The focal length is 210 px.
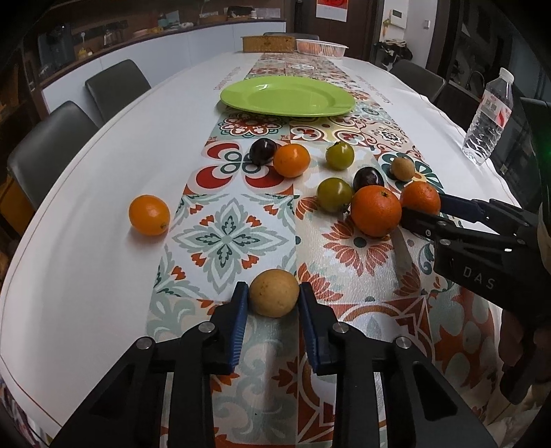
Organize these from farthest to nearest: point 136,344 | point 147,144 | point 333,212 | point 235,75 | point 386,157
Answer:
point 235,75 → point 147,144 → point 386,157 → point 333,212 → point 136,344

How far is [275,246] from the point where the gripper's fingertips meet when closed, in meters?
0.032

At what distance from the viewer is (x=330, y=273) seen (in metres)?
0.136

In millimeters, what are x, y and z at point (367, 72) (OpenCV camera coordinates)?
(354, -606, 565)

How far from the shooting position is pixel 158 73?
0.976 metres

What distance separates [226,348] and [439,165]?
0.330 m

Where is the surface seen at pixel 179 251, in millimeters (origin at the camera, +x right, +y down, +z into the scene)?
(-69, 13, 145)

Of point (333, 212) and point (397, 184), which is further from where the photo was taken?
point (397, 184)

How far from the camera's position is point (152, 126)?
10.66 inches

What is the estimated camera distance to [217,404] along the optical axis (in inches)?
3.51

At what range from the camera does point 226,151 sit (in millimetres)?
214

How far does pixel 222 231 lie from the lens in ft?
0.511

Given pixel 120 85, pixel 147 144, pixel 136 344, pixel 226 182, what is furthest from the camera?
pixel 120 85

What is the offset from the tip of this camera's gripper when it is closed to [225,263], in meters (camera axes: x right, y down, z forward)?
(-0.032, -0.015, 0.011)

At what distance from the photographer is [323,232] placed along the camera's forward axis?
0.509 ft

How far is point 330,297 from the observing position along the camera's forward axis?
0.126 meters

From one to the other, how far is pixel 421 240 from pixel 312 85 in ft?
1.131

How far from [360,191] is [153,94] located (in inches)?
22.32

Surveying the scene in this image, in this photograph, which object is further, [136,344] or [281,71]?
[281,71]

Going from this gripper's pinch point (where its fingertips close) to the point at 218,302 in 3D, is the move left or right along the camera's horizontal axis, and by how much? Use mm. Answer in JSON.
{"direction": "left", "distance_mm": 34}

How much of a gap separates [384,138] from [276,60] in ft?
1.993

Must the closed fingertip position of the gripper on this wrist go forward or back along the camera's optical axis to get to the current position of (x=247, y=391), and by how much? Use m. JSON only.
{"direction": "back", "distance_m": 0.036}

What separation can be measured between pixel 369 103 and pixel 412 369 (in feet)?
1.445

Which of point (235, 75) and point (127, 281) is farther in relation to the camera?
point (235, 75)

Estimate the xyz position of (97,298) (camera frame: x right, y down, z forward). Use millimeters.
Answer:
(-139, 51, 119)

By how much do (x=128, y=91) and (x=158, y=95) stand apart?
2.099ft

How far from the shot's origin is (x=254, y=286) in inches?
4.43
